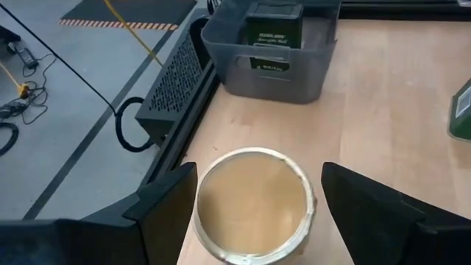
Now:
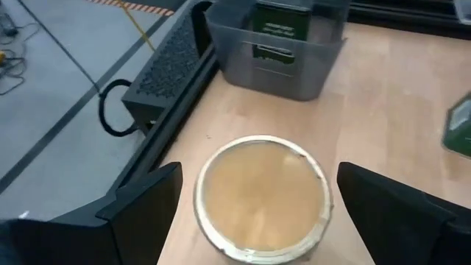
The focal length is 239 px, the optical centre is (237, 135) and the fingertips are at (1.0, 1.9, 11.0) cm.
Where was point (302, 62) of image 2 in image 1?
[297, 68]
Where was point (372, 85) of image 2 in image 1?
[372, 81]
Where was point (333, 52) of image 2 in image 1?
[327, 55]
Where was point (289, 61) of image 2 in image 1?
[285, 67]
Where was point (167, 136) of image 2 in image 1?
[179, 148]
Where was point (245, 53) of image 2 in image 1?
[242, 65]
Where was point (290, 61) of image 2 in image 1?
[285, 67]
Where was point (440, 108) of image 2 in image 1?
[444, 96]
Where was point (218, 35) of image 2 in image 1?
[214, 52]
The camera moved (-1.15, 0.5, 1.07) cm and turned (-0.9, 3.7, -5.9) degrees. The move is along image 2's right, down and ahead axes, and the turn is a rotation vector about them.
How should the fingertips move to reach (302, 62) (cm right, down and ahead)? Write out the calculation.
Same point in image 1: (297, 68)
Lens distortion: small
Without the rotation = (297, 68) rotated by (0.9, -3.7, 5.9) degrees = (288, 71)
Shift in x = 288 - 302 = -14 px
Pixels from centre = 288 - 237 = 51 px
Depth = (focal length × move right - pixels from centre × move ahead) / shift = (239 × (-1.15) - 51 × 1.07) / (-14) = (-274.85 - 54.57) / (-14) = -329.42 / (-14) = 23.5 cm
Right of the camera = (x - centre x) × depth / focal length = (302 - 237) × 23.5 / 239 = 6.4 cm
Down from the camera = (y - centre y) × depth / focal length = (62 - 135) × 23.5 / 239 = -7.2 cm
Offset = (right, down, depth) - fingertips = (6.4, -7.2, 23.5) - (1.0, 1.9, 11.0) = (5.4, -9.1, 12.5) cm
Is that point where the fingertips would close? no
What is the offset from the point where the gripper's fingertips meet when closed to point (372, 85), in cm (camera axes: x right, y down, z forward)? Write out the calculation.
Same point in image 1: (372, 81)
Lens distortion: small
Without the rotation = (372, 81) rotated by (0.9, -3.7, 5.9) degrees = (358, 92)
Shift in x = 358 - 372 = -14 px
Pixels from centre = 358 - 237 = 121 px
Depth = (focal length × move right - pixels from centre × move ahead) / shift = (239 × (-1.15) - 121 × 1.07) / (-14) = (-274.85 - 129.47) / (-14) = -404.32 / (-14) = 28.9 cm
Right of the camera = (x - centre x) × depth / focal length = (372 - 237) × 28.9 / 239 = 16.3 cm
Down from the camera = (y - centre y) × depth / focal length = (85 - 135) × 28.9 / 239 = -6.0 cm
Offset = (right, down, depth) - fingertips = (16.3, -6.0, 28.9) - (1.0, 1.9, 11.0) = (15.3, -7.9, 17.9) cm
Is that point where the fingertips would close? no
